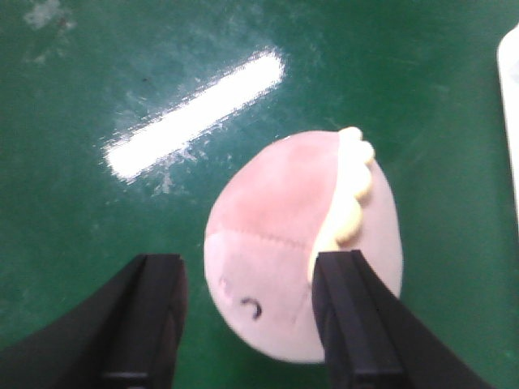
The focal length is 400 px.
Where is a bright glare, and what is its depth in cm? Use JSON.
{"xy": [195, 113], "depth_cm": 23.6}
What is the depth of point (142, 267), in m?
0.10
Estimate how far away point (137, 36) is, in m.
0.25
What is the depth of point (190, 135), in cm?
23.2
